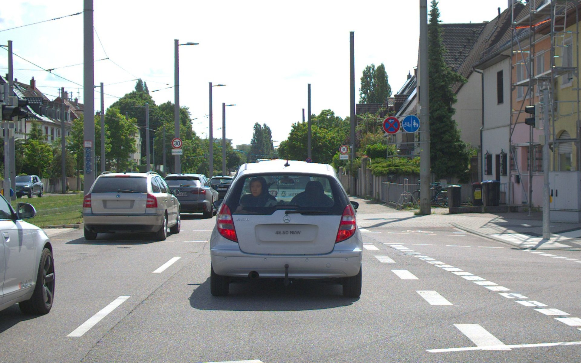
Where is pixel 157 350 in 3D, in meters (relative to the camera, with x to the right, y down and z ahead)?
(-1.03, 1.35, 8.15)

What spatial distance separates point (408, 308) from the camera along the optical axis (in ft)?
36.2

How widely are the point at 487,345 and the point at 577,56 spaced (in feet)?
86.7

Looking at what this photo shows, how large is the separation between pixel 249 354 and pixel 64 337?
5.61 ft

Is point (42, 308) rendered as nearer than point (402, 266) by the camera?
Yes

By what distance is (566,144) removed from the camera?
1155 inches

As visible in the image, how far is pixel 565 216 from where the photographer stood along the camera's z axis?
94.7ft

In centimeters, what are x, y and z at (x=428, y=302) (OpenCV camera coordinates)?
(156, 137, 1152)

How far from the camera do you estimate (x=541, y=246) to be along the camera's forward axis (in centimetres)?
2216

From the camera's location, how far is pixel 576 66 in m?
33.4

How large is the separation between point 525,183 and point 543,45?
9.49 meters

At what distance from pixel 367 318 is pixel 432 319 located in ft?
2.13

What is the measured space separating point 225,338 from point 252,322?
1.07 m

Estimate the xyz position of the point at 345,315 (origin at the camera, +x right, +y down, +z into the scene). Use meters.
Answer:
(0.57, 1.36, 10.37)

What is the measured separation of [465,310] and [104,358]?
4.56 metres

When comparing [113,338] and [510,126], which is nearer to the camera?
[113,338]

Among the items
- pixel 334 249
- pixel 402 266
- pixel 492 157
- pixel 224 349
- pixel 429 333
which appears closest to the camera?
pixel 224 349

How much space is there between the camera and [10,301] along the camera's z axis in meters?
8.86

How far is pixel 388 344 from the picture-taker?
28.4 ft

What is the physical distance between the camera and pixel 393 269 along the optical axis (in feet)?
51.0

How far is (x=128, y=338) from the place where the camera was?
873 centimetres

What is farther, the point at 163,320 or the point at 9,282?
the point at 163,320

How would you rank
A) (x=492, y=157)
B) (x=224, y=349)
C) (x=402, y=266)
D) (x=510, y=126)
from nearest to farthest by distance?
1. (x=224, y=349)
2. (x=402, y=266)
3. (x=510, y=126)
4. (x=492, y=157)
